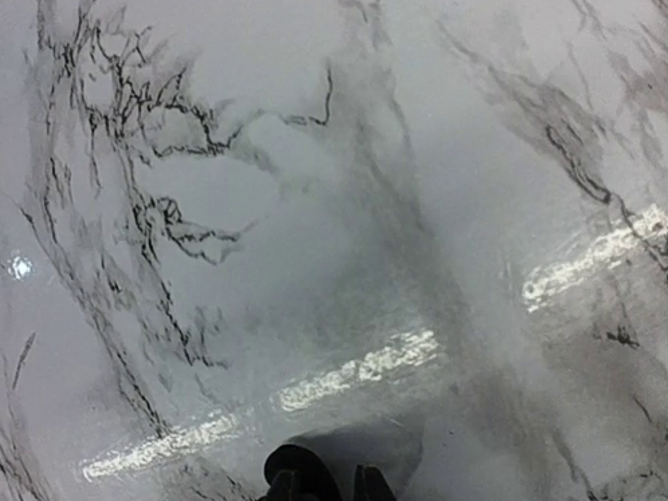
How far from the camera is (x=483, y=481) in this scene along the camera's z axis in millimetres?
92

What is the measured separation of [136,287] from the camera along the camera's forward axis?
0.12 meters

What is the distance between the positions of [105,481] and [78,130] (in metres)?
0.12

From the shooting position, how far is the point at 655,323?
8.3 cm

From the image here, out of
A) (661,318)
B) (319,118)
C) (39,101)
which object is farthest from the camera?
(39,101)

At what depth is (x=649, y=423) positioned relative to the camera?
81 millimetres

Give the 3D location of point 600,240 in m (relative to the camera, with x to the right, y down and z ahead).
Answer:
(0.057, -0.002, 0.087)

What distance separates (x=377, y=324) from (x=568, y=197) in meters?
0.05

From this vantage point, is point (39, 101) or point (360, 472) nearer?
point (360, 472)

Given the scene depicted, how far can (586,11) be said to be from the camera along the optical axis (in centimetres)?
8.9

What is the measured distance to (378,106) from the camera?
103 millimetres

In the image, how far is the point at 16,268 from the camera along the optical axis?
13.9 cm

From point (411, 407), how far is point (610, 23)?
102 mm

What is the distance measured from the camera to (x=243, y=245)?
0.11 m

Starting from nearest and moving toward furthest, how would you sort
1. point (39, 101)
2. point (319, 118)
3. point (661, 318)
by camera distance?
point (661, 318)
point (319, 118)
point (39, 101)

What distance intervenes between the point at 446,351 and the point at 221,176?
0.07m

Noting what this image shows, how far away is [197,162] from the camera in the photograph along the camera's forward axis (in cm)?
11.7

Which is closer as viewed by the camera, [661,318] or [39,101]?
[661,318]

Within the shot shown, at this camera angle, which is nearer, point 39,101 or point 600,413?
point 600,413

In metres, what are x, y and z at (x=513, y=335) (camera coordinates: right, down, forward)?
(0.038, 0.018, 0.092)

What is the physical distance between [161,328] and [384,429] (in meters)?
0.06

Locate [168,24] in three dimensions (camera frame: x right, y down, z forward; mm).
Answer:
(-50, -69, 123)

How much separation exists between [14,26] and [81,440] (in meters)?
0.17
